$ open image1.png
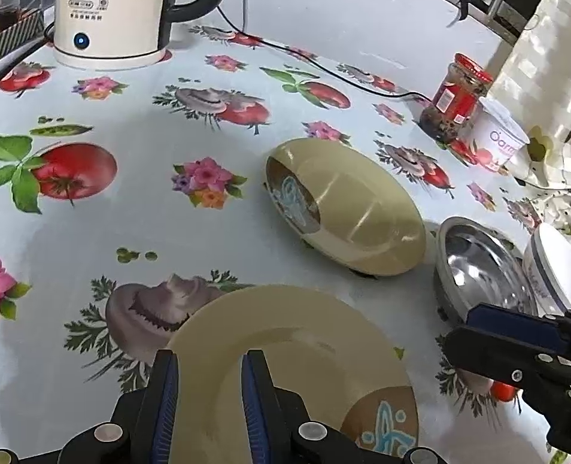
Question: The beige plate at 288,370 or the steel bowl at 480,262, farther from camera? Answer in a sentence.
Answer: Between the beige plate at 288,370 and the steel bowl at 480,262, the greater distance from the camera belongs to the steel bowl.

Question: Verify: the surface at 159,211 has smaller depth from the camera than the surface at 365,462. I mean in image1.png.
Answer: nope

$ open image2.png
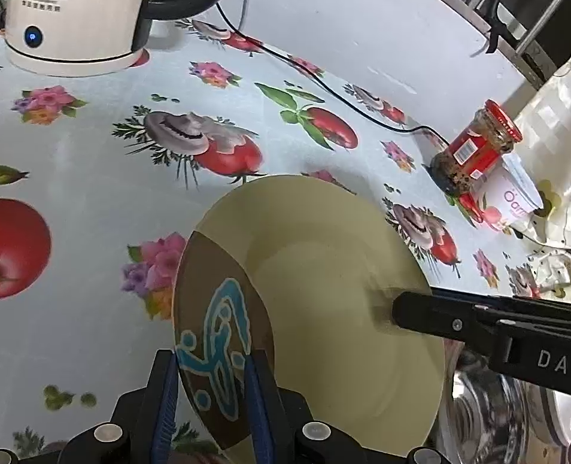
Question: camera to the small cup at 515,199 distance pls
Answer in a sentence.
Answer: The small cup at 515,199 lies at roughly 456 mm from the camera.

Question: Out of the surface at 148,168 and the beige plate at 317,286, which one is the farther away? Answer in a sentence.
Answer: Comparing how far the surface at 148,168 and the beige plate at 317,286 are from the camera, the farther is the surface at 148,168.

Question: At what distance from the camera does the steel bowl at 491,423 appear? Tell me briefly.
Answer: The depth of the steel bowl at 491,423 is 252 mm.

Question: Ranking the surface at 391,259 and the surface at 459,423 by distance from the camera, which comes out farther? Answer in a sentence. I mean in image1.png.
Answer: Of the surface at 391,259 and the surface at 459,423, the camera is farther from the surface at 391,259.

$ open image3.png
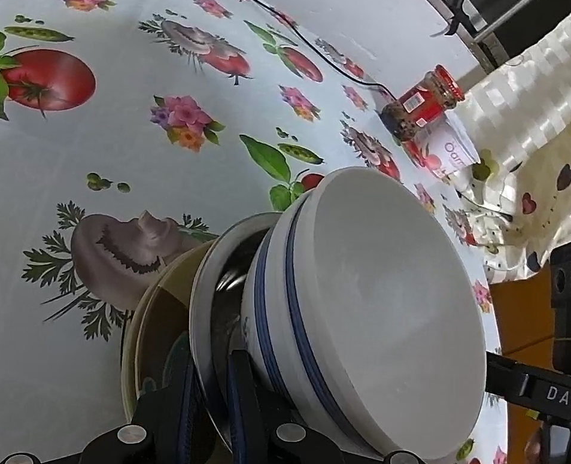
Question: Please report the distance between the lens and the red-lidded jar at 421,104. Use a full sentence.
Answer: The distance from the camera to the red-lidded jar at 421,104 comes out to 514 mm.

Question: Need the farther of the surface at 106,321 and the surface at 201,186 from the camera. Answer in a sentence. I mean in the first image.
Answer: From the camera's viewpoint, the farther of the surface at 106,321 and the surface at 201,186 is the surface at 201,186.

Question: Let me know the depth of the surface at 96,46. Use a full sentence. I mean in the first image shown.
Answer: The distance from the camera to the surface at 96,46 comes out to 332 mm.

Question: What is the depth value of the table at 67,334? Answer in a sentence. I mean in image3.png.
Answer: The table at 67,334 appears at a camera distance of 139 mm.

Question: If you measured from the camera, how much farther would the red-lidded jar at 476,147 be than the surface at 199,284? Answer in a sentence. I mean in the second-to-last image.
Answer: With the surface at 199,284 set to zero depth, the red-lidded jar at 476,147 sits at 286 mm.

